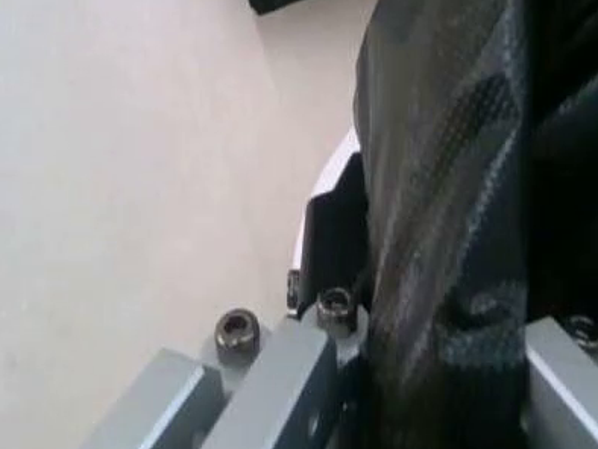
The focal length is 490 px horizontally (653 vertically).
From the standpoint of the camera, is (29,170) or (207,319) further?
(207,319)

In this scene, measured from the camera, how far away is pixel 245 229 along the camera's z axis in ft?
1.497

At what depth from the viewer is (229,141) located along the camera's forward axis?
1.386ft

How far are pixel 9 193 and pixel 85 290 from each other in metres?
0.087

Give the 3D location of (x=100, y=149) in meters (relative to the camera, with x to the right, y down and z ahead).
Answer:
(-0.159, -0.046, 0.406)

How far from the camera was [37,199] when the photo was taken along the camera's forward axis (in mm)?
412

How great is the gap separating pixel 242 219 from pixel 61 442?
0.820ft

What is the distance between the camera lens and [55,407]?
19.28 inches

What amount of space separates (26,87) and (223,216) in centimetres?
17.0

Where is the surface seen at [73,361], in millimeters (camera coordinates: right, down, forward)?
(-207, 94, 474)

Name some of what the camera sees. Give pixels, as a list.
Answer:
- black film [518,197]

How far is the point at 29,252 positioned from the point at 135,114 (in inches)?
5.08

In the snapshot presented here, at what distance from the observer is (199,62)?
39.3 cm

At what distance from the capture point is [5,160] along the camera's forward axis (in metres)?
0.396

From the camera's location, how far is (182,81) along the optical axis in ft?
1.301

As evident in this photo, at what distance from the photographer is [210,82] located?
400 mm

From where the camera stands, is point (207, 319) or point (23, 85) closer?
point (23, 85)
